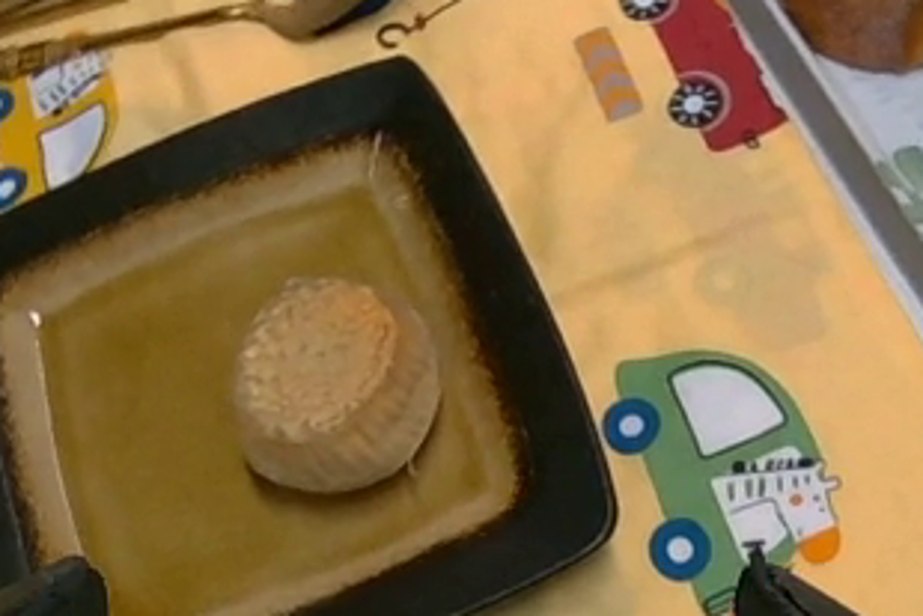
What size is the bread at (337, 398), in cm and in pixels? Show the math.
True size ≈ 6.5 cm
Opposite edges: (337, 278), (337, 495)
Apparent size = 495 - 278 = 217 px
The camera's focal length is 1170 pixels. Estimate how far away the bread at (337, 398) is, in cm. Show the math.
Distance from the camera = focal length · true size / apparent size = 1170 · 6.5 / 217 = 35.0 cm
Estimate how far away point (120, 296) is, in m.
0.41
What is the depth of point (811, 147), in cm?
38.9
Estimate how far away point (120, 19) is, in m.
0.46
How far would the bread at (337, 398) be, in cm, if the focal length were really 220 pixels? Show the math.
Distance from the camera = focal length · true size / apparent size = 220 · 6.5 / 217 = 6.6 cm
